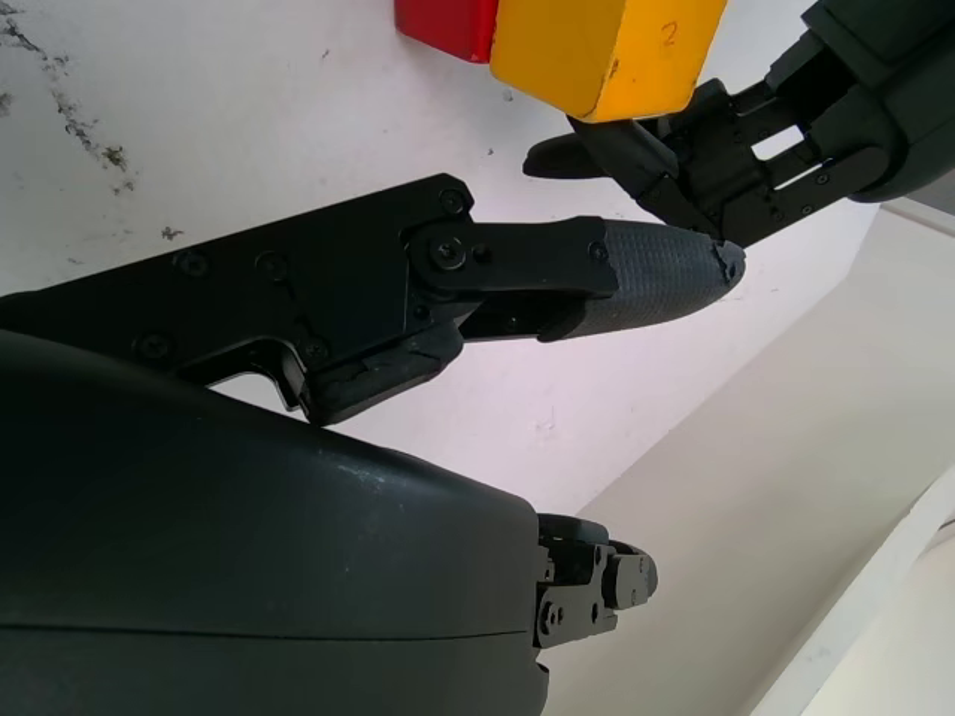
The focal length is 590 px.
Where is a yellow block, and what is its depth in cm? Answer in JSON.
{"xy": [605, 60], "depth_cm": 16.9}
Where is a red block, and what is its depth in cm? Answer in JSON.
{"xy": [452, 26], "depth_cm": 18.8}
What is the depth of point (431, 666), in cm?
7.8
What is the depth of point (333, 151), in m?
0.23
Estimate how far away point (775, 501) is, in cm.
74.7
